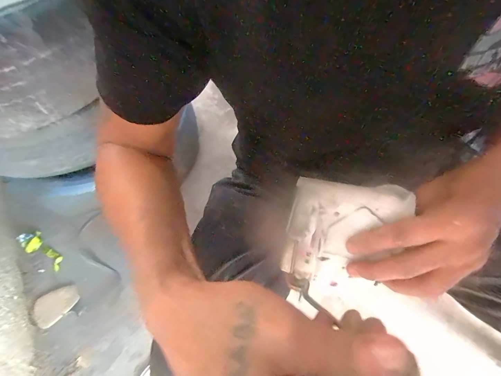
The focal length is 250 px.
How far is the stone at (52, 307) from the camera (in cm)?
63.5
